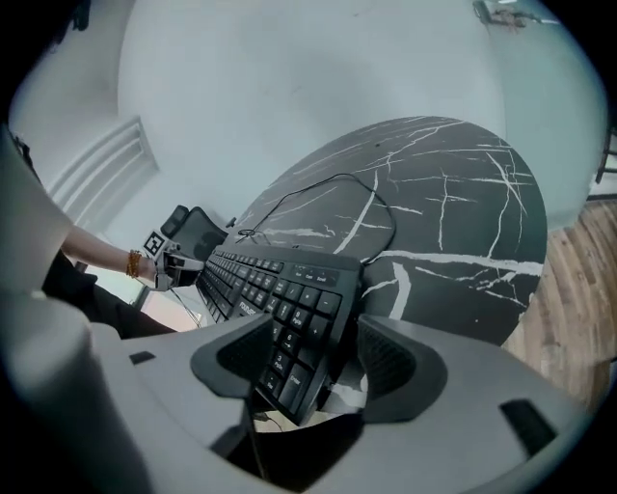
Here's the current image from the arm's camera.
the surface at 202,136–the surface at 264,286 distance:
120.7 cm
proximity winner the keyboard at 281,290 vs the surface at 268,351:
The surface at 268,351
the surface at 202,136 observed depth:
72.2 cm
